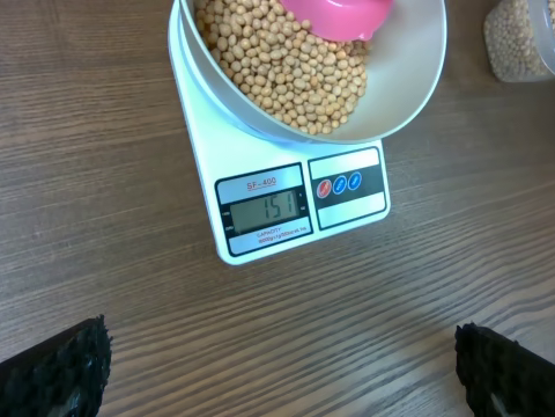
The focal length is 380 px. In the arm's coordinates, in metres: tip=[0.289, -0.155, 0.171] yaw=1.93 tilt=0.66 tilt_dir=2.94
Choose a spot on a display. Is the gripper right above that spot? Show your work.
Display: at (259, 212)
Spot straight below the gripper: (192, 277)
Gap right in the picture ≈ 0.043 m
Gap up in the picture ≈ 0.047 m
Picture right, in the arm's axes = (cos(yaw), sin(yaw)) = (cos(1.93), sin(1.93)) = (-0.352, 0.936)
Picture up, in the arm's axes = (-sin(yaw), cos(yaw)) = (-0.936, -0.352)
Move = gap right · picture right + gap up · picture up = 0.043 · (-0.352, 0.936) + 0.047 · (-0.936, -0.352) = (-0.059, 0.024) m
Target = tip + move = (0.289, -0.155) + (-0.059, 0.024) = (0.230, -0.131) m
Distance to move = √((-0.059)² + 0.024²) = 0.064 m
Lined up (within 0.02 m)? 0.064 ≥ 0.02, so no
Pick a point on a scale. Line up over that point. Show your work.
Scale: at (293, 191)
Spot straight below the gripper: (192, 277)
Gap right in the picture ≈ 0.068 m
Gap up in the picture ≈ 0.063 m
Picture right, in the arm's axes = (cos(yaw), sin(yaw)) = (cos(1.93), sin(1.93)) = (-0.352, 0.936)
Picture up, in the arm's axes = (-sin(yaw), cos(yaw)) = (-0.936, -0.352)
Move = gap right · picture right + gap up · picture up = 0.068 · (-0.352, 0.936) + 0.063 · (-0.936, -0.352) = (-0.083, 0.041) m
Target = tip + move = (0.289, -0.155) + (-0.083, 0.041) = (0.206, -0.114) m
Distance to move = √((-0.083)² + 0.041²) = 0.093 m
Already lined up (within 0.02 m)? 0.093 ≥ 0.02, so no
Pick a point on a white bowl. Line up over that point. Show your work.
White bowl: at (408, 53)
Spot straight below the gripper: (192, 277)
Gap right in the picture ≈ 0.128 m
Gap up in the picture ≈ 0.154 m
Picture right, in the arm's axes = (cos(yaw), sin(yaw)) = (cos(1.93), sin(1.93)) = (-0.352, 0.936)
Picture up, in the arm's axes = (-sin(yaw), cos(yaw)) = (-0.936, -0.352)
Move = gap right · picture right + gap up · picture up = 0.128 · (-0.352, 0.936) + 0.154 · (-0.936, -0.352) = (-0.189, 0.066) m
Target = tip + move = (0.289, -0.155) + (-0.189, 0.066) = (0.100, -0.089) m
Distance to move = √((-0.189)² + 0.066²) = 0.200 m
Already lined up (within 0.02 m)? 0.200 ≥ 0.02, so no
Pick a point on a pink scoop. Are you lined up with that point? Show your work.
Pink scoop: at (343, 19)
Spot straight below the gripper: (192, 277)
Gap right in the picture ≈ 0.078 m
Gap up in the picture ≈ 0.166 m
Picture right, in the arm's axes = (cos(yaw), sin(yaw)) = (cos(1.93), sin(1.93)) = (-0.352, 0.936)
Picture up, in the arm's axes = (-sin(yaw), cos(yaw)) = (-0.936, -0.352)
Move = gap right · picture right + gap up · picture up = 0.078 · (-0.352, 0.936) + 0.166 · (-0.936, -0.352) = (-0.183, 0.015) m
Target = tip + move = (0.289, -0.155) + (-0.183, 0.015) = (0.106, -0.140) m
Distance to move = √((-0.183)² + 0.015²) = 0.184 m
Lined up (within 0.02 m)? 0.184 ≥ 0.02, so no
